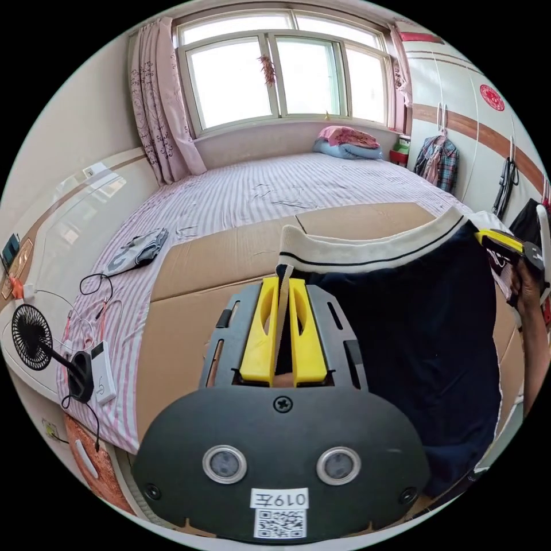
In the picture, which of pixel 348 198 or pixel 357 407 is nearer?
pixel 357 407

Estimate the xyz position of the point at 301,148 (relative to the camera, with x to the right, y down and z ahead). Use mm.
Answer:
(287, -1612, 1586)

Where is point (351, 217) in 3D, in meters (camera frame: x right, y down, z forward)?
(0.280, -0.236, 0.551)

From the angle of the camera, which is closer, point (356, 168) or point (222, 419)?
point (222, 419)

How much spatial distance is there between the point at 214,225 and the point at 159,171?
60.02 inches

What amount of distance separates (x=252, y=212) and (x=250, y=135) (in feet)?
5.013

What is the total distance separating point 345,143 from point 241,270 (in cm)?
178.5

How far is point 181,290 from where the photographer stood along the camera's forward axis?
0.418 meters

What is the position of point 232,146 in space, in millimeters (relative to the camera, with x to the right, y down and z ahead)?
(-522, -1538, 1439)

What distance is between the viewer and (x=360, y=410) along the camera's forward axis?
4.1 centimetres

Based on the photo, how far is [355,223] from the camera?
0.527 m

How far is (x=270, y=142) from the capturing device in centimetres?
149.4

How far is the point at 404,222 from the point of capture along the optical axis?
51.5 centimetres

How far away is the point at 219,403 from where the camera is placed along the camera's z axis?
0.045 meters

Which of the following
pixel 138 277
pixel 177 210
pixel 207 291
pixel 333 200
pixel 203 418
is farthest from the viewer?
pixel 177 210

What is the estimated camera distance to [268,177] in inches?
41.15

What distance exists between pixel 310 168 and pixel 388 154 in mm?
1956

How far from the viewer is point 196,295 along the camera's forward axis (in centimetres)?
39.9

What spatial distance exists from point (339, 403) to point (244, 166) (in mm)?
1819

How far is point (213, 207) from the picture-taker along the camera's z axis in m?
0.805

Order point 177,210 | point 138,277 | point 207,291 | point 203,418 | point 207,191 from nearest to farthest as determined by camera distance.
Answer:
point 203,418 → point 207,291 → point 138,277 → point 177,210 → point 207,191

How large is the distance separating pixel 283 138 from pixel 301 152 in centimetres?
28.8

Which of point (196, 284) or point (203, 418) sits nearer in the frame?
point (203, 418)
